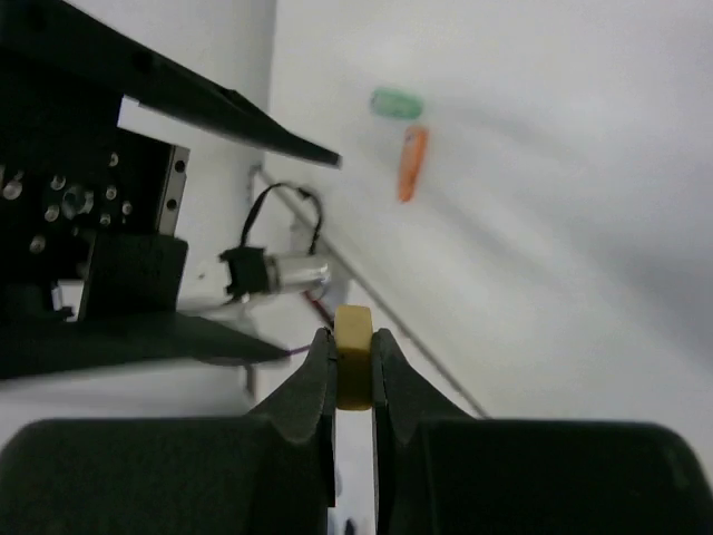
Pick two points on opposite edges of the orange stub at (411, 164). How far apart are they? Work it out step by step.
True size ≈ 8.4 cm
Edge pixels: (404, 202), (418, 127)
Size in the image = √((418 − 404)² + (202 − 127)²) = 76 px
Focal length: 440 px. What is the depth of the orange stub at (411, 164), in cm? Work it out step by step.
Distance from the camera = focal length × true size / size in the image = 440 × 8.4 / 76 = 48.6 cm
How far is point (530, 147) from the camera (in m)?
0.366
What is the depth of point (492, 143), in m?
0.398
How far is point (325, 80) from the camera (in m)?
0.627
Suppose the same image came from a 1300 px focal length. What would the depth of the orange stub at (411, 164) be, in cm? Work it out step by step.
Distance from the camera = focal length × true size / size in the image = 1300 × 8.4 / 76 = 143.7 cm
